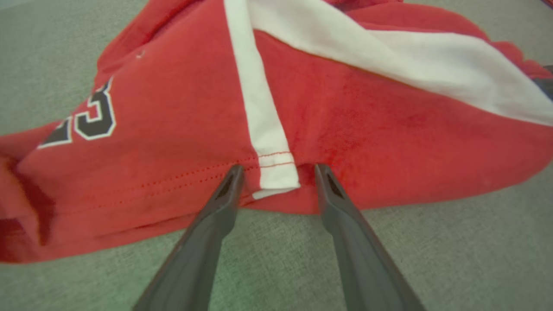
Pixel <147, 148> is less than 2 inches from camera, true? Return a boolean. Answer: False
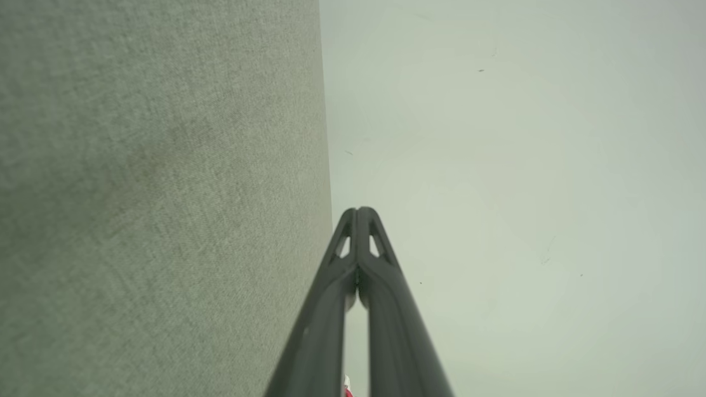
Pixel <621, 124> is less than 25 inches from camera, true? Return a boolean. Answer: True
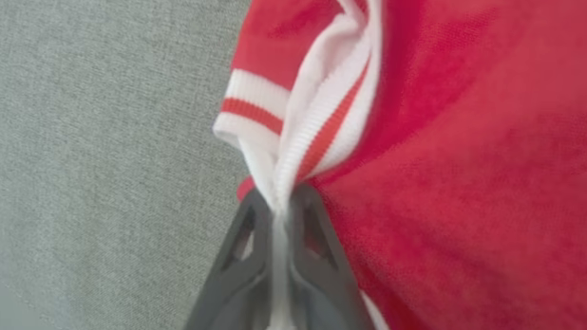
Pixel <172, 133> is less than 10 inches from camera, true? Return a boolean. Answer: True
